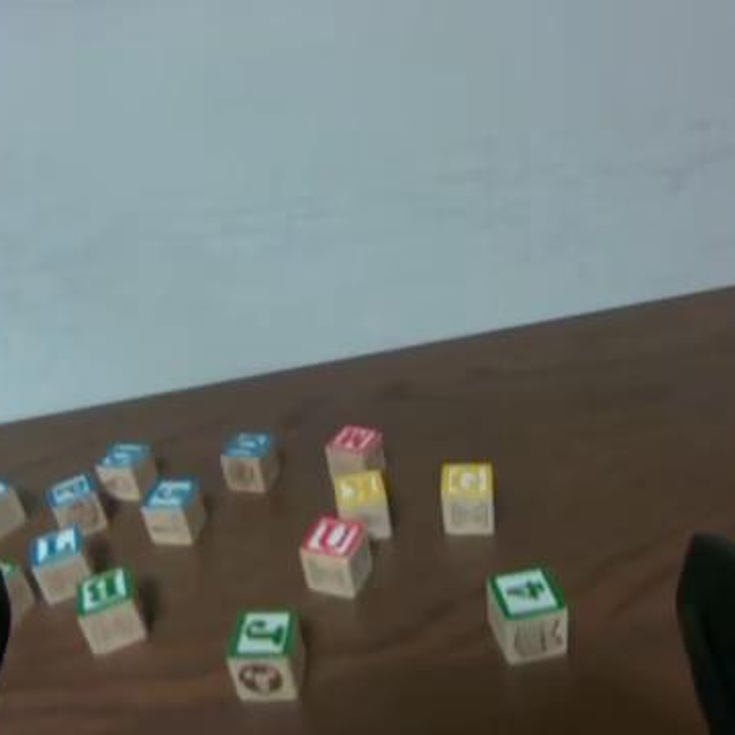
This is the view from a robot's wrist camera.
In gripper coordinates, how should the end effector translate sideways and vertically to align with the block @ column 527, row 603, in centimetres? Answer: The gripper should go 9.4 centimetres to the right and 16.4 centimetres down.
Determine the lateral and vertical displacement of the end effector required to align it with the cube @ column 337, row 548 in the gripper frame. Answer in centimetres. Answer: The in-plane displacement from the gripper axis to the cube @ column 337, row 548 amounts to 0.4 centimetres to the right and 17.5 centimetres down.
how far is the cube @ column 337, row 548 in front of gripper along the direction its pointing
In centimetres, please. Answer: Around 22.1 centimetres to go.
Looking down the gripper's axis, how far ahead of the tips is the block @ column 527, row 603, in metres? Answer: 0.169 metres along the approach axis.
